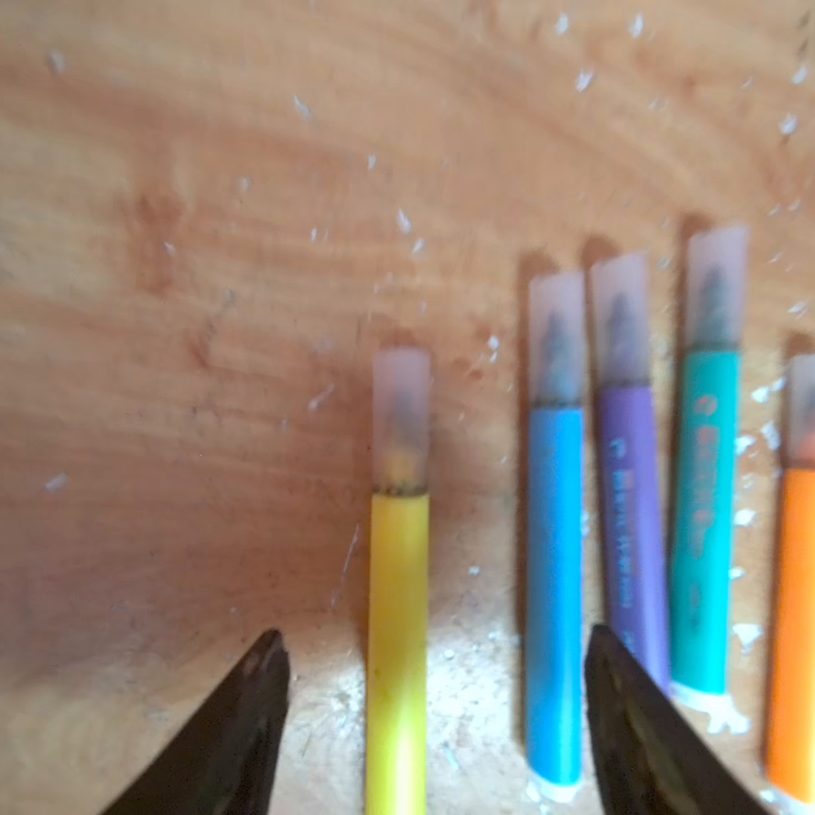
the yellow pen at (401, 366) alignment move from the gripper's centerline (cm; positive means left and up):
+0.6, +3.5
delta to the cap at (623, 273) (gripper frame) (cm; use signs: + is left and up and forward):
-5.9, +5.6, +7.4
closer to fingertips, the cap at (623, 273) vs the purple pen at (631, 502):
purple pen
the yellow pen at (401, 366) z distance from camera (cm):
13.1
